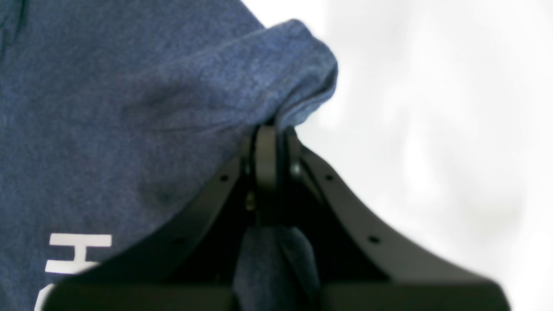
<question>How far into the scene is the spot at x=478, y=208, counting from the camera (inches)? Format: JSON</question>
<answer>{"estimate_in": 5.1}</answer>
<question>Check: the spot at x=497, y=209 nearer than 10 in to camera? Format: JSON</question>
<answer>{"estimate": true}</answer>
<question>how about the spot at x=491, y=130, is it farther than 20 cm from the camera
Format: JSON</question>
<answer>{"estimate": false}</answer>
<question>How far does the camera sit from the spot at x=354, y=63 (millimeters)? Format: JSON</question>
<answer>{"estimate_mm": 140}</answer>
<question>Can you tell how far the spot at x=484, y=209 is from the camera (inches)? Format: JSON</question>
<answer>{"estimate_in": 5.1}</answer>
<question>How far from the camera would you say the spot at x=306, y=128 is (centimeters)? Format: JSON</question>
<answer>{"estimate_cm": 14.2}</answer>
